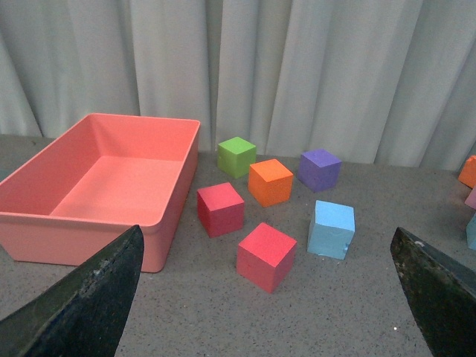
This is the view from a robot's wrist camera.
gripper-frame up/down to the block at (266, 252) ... 20.9 cm down
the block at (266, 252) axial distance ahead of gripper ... 21.5 cm
